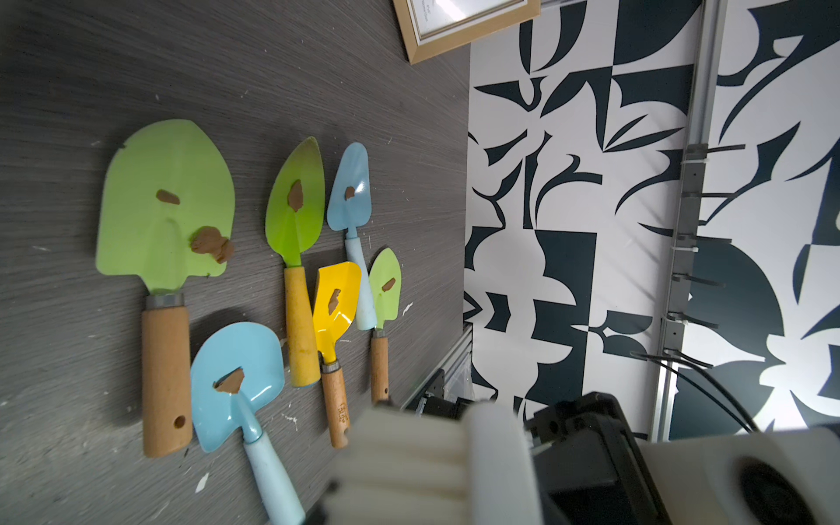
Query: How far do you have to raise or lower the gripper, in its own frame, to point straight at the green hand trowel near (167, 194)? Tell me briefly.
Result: Jog 3.6 cm up.
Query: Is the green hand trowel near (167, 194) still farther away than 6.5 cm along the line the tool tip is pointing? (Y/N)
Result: Y
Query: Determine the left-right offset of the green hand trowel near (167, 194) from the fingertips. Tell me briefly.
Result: Estimate: 16.4 cm to the left.
